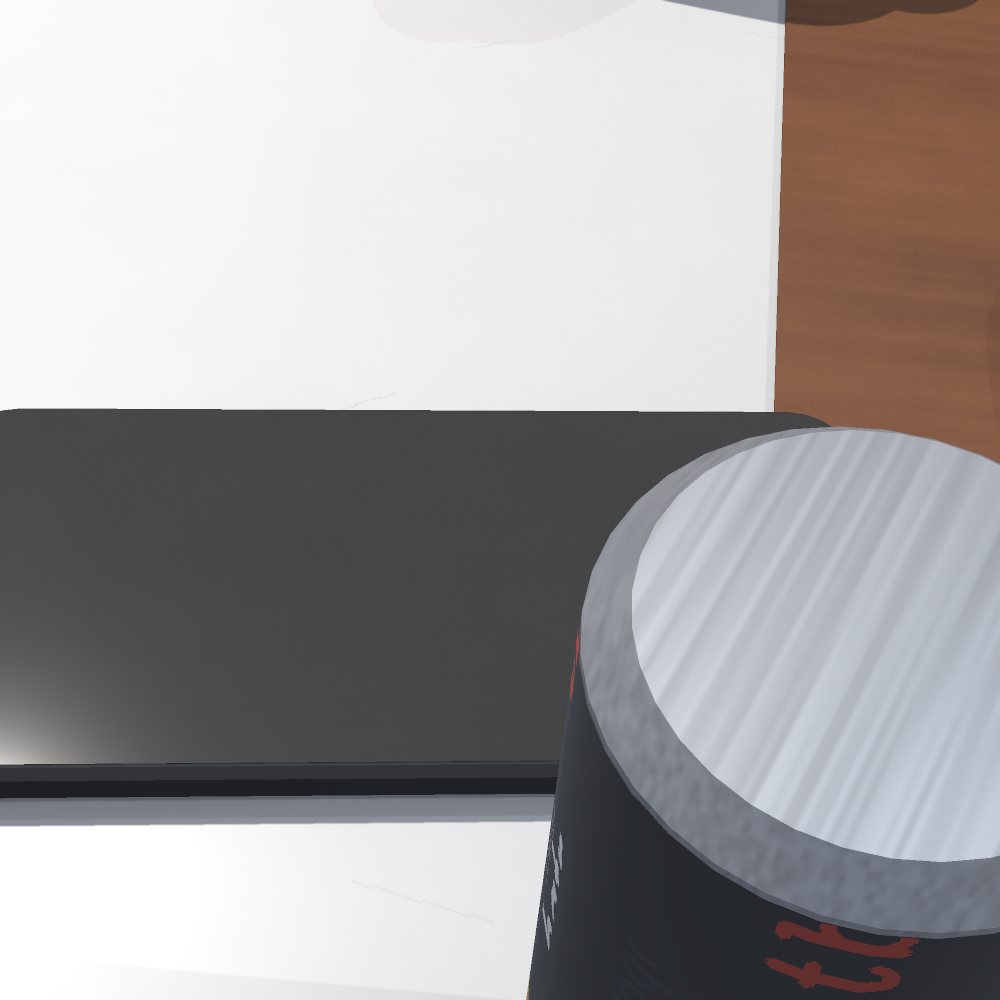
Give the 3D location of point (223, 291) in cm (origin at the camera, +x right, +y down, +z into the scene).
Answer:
(-5.4, -4.1, 37.6)

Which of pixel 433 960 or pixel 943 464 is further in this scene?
pixel 433 960

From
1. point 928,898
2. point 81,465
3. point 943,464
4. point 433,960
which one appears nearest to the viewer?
point 928,898

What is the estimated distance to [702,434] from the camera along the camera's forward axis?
1.135ft

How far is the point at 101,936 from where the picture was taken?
0.942 feet

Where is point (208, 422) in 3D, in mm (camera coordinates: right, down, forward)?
(-52, -14, 342)

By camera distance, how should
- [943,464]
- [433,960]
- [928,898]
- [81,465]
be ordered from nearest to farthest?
1. [928,898]
2. [943,464]
3. [433,960]
4. [81,465]

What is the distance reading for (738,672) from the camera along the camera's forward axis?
0.160 meters

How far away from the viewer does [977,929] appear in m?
0.150

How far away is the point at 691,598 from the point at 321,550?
0.167 m

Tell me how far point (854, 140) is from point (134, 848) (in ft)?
0.725

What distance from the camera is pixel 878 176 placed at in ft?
1.334

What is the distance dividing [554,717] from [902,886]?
15.8cm

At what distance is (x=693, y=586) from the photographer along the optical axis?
16.5 centimetres

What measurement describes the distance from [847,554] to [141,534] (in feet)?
0.595

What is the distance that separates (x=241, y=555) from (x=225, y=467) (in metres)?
0.020

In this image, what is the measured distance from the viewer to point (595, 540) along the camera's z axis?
32.9cm

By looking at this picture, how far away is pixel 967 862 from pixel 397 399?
223mm

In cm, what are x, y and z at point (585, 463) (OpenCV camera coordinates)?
(1.5, -0.6, 34.0)

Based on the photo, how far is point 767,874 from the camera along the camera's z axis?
151mm

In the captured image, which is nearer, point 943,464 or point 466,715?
point 943,464

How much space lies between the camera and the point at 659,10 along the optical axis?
1.448 ft

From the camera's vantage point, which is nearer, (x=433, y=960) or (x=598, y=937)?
(x=598, y=937)
